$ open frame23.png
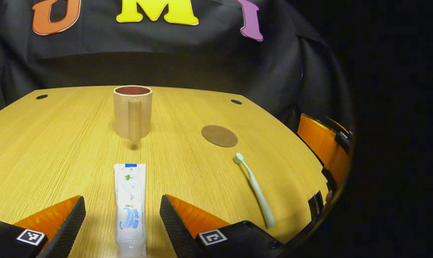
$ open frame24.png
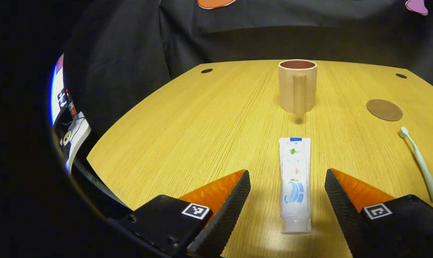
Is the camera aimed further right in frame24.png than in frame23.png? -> no
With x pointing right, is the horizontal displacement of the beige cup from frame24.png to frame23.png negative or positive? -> negative
